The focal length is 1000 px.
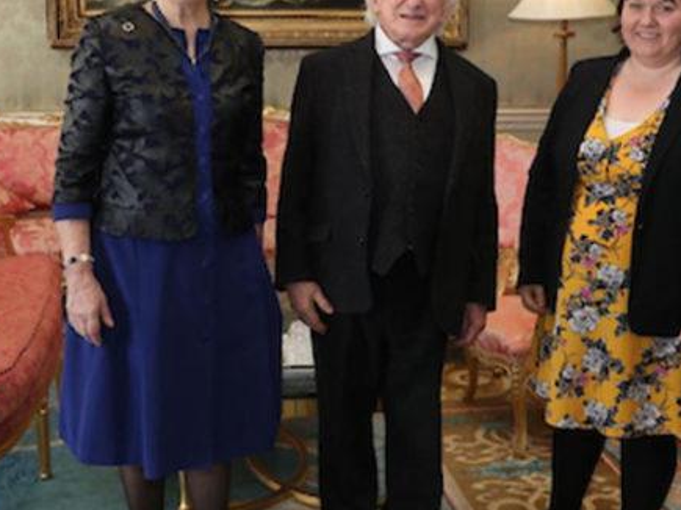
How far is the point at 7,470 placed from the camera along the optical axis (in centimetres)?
304

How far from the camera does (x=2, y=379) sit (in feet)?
8.01

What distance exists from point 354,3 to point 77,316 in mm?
3112

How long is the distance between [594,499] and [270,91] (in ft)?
8.91

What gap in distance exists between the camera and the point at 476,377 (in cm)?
354

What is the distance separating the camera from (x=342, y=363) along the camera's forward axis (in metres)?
2.12

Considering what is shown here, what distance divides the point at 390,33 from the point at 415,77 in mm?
104

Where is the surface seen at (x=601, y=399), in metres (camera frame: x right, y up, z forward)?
(0.55, -0.30, 2.07)

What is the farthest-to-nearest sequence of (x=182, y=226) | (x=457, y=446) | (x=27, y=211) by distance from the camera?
(x=27, y=211) > (x=457, y=446) > (x=182, y=226)

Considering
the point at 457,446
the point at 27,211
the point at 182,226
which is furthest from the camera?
the point at 27,211

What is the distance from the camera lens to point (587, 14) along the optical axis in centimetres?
417

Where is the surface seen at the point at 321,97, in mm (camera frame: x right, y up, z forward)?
(-38, 318, 2007)

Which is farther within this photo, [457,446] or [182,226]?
[457,446]

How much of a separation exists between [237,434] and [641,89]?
109cm

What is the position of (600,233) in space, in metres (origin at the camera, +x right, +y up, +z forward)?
(0.53, 0.04, 2.02)

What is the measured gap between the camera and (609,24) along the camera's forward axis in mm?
4913

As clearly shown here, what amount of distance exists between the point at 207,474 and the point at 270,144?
2.61 metres

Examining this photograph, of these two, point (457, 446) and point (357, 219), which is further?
point (457, 446)

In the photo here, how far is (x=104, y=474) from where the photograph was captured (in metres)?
2.96

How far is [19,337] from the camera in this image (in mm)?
2689

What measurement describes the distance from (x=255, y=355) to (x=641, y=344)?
0.79 metres

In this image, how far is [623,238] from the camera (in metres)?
1.99
